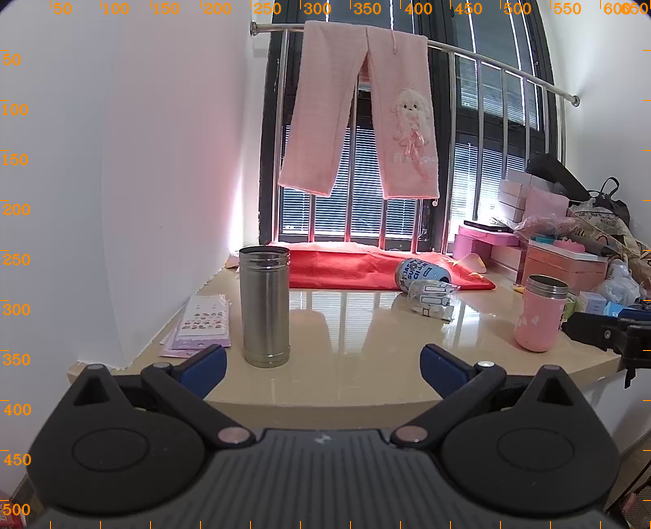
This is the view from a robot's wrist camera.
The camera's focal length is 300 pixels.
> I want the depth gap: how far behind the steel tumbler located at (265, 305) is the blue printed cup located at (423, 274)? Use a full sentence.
The camera's distance to the blue printed cup located at (423, 274) is greater than its distance to the steel tumbler located at (265, 305) by 26.2cm.
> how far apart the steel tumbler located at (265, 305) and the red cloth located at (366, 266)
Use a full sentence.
Going straight from the steel tumbler located at (265, 305) to the red cloth located at (366, 266) covers 52.6cm.
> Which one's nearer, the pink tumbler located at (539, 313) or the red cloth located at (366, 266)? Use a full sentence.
Measured from the camera, the closer of the pink tumbler located at (539, 313) and the red cloth located at (366, 266) is the pink tumbler.
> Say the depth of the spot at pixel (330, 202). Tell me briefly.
The scene depth at the spot at pixel (330, 202) is 111.6cm.
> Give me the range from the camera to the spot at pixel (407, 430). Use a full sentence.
Seen from the camera, the spot at pixel (407, 430) lies at a depth of 6.1cm.
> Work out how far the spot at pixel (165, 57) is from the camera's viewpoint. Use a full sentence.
The spot at pixel (165, 57) appears at a camera distance of 34.2cm.
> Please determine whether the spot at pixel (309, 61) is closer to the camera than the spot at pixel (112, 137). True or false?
false
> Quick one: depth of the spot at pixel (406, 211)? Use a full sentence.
The z-distance from the camera to the spot at pixel (406, 211) is 119.4cm.
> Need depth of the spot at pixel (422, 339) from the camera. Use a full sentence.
Judging by eye, the spot at pixel (422, 339) is 47.7cm from the camera.
